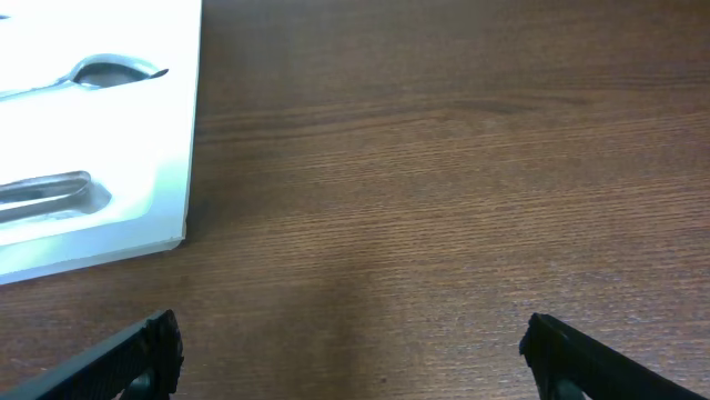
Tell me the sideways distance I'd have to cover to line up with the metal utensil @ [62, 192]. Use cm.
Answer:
That's 17.5 cm to the left.
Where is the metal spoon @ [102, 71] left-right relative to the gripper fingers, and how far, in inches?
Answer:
Best guess: 7.7 in to the left.
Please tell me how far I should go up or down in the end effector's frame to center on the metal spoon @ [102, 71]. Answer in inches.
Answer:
Shift 1.8 in up.
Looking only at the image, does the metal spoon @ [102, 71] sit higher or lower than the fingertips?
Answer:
In the image, the metal spoon @ [102, 71] appears higher than the fingertips.
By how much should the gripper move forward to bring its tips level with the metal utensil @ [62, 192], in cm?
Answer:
Roughly 12.4 cm.
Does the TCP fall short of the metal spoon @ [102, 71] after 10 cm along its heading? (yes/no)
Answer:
yes
